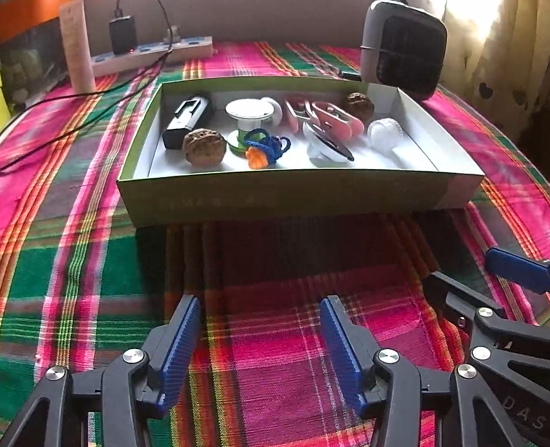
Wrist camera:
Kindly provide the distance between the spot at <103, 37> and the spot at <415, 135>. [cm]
approx 64.3cm
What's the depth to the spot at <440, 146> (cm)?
Maybe 20.8cm.
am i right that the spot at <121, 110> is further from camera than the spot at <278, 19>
nope
